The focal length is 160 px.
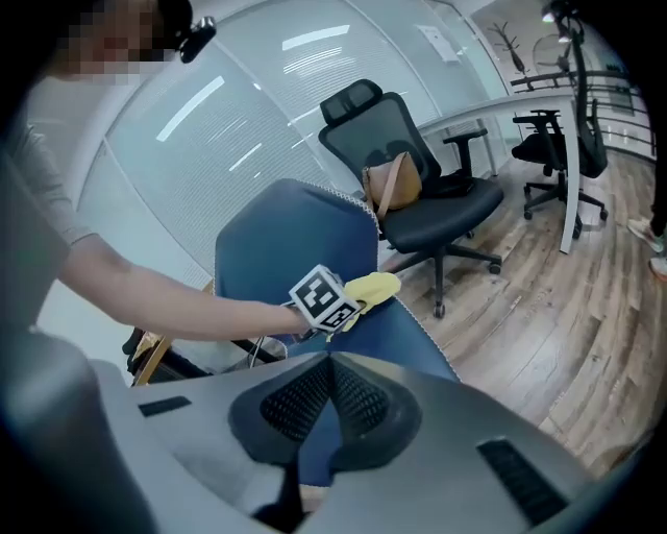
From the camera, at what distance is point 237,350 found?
47.99 inches

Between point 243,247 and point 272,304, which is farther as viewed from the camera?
point 272,304

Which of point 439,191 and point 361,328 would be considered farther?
point 439,191

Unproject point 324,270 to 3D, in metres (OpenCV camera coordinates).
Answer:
(-0.011, -0.001, 0.216)

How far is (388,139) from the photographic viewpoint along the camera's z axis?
2.076 feet

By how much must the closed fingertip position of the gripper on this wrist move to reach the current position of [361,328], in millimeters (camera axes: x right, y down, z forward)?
(77, 86, 265)

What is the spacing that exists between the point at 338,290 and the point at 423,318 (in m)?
0.665

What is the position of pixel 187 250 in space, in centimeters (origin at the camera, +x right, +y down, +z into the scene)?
(-95.0, -13.5, 81.0)

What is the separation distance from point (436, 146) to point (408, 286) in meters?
1.037

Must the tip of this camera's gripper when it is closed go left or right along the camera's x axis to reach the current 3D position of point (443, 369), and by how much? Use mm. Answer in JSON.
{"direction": "right", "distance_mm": 192}

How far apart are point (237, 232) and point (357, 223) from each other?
0.926ft

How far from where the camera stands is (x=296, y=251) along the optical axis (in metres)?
0.341

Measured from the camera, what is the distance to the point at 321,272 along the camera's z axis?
0.213 metres

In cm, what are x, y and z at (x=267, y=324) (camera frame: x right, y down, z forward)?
(-10.8, 8.9, 24.4)

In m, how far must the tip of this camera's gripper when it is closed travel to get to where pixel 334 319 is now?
0.114

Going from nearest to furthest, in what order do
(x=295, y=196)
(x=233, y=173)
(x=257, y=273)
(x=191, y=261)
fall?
(x=295, y=196) < (x=257, y=273) < (x=233, y=173) < (x=191, y=261)

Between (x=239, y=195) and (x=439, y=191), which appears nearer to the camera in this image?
(x=439, y=191)

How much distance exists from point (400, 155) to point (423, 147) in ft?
0.661

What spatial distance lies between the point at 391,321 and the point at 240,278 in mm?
371

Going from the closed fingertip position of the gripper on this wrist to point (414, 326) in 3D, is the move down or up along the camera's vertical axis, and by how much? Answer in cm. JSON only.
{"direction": "down", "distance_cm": 6.3}

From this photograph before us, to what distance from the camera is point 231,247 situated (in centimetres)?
34.5

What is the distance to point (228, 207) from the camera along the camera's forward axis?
0.783 meters

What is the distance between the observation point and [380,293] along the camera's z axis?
1.116ft

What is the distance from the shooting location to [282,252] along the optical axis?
13.45 inches

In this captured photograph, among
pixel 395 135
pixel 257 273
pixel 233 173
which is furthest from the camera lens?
pixel 233 173

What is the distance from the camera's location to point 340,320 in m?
0.234

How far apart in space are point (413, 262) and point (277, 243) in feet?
2.558
